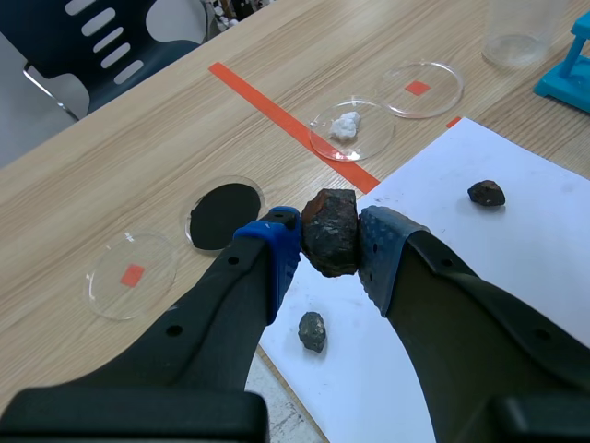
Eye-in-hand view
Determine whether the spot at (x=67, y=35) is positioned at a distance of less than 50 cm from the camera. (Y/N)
N
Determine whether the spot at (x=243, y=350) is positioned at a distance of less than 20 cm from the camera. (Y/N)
Y
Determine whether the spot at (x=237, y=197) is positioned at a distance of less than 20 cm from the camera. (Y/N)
N
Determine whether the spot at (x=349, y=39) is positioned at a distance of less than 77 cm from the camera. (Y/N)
Y
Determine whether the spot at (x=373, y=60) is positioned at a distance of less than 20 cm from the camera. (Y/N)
N
